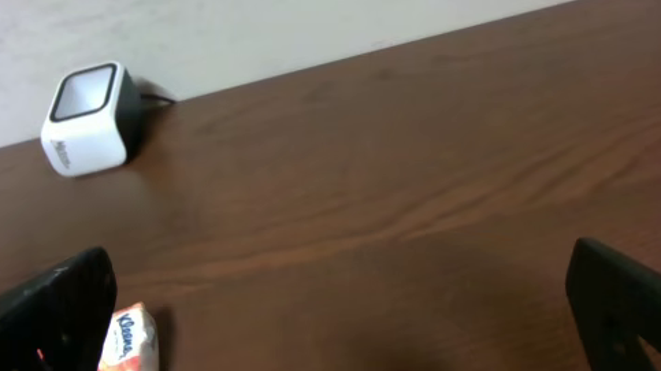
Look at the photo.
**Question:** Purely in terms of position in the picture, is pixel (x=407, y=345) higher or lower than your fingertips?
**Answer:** lower

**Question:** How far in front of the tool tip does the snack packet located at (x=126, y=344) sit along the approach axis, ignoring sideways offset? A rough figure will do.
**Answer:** 11 centimeters

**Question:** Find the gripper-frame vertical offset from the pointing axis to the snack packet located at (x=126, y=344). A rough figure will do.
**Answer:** down: 15 centimeters

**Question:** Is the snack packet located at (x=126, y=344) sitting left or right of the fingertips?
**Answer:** left

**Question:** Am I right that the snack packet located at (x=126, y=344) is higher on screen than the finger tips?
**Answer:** no

